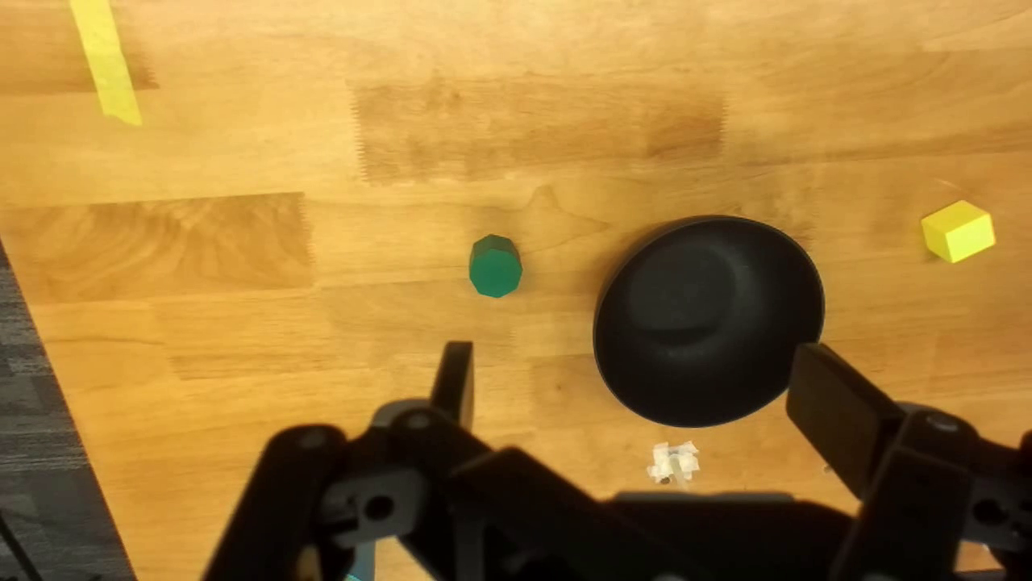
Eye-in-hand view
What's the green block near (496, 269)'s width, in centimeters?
3.8 cm
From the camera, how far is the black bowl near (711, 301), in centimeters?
49.2 cm
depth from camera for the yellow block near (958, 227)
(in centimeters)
45.4 cm
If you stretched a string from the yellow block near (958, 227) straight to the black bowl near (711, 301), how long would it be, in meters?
0.190 m
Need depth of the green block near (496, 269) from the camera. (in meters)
0.432 m
